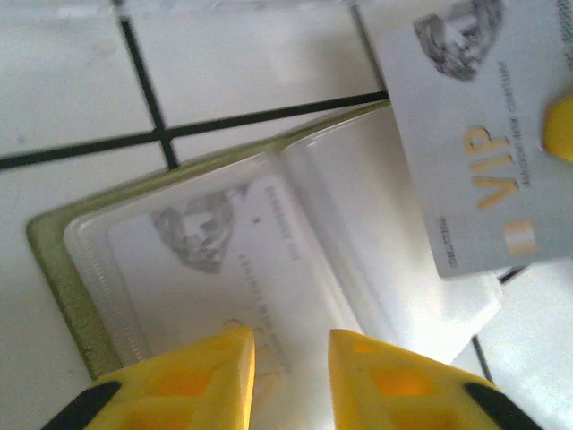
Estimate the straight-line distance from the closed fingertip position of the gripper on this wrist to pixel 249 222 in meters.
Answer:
0.038

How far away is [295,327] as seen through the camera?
0.363ft

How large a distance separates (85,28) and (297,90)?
73 mm

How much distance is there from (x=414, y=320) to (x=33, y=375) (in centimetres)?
12.3

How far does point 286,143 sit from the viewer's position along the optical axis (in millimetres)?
128

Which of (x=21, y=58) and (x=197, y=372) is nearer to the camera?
(x=197, y=372)

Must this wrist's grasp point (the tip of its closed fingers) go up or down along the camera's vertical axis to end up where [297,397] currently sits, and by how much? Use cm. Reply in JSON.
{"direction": "down", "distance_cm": 2.1}

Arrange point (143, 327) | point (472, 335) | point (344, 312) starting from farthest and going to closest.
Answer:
point (472, 335)
point (344, 312)
point (143, 327)

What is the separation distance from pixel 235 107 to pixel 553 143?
10.1cm

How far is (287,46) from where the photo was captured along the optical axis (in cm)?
13.8

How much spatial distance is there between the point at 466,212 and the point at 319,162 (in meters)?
0.054

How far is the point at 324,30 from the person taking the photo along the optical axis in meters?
0.148

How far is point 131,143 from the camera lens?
0.106 meters

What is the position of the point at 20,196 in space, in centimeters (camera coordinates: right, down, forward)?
(-6.9, -0.5, 9.2)

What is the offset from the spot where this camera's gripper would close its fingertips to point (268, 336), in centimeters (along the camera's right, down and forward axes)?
(-0.6, 0.2, 1.2)

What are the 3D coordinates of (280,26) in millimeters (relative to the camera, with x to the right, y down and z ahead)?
(-2, -75, 138)

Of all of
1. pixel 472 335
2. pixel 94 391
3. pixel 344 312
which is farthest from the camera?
pixel 472 335

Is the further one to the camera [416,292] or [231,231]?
[416,292]

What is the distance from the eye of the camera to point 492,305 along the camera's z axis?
160 mm

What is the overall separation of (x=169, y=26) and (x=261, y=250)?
82 mm

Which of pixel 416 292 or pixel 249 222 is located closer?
pixel 249 222

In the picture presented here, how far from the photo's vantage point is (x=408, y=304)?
138 mm

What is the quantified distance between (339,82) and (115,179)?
0.096 meters

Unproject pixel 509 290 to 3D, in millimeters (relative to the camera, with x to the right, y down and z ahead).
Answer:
(109, 36, 170)

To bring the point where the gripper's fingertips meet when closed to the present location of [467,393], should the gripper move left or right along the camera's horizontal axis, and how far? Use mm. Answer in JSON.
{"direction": "right", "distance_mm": 30}

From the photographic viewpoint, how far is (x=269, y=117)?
12.9 cm

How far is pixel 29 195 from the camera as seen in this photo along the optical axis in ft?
0.305
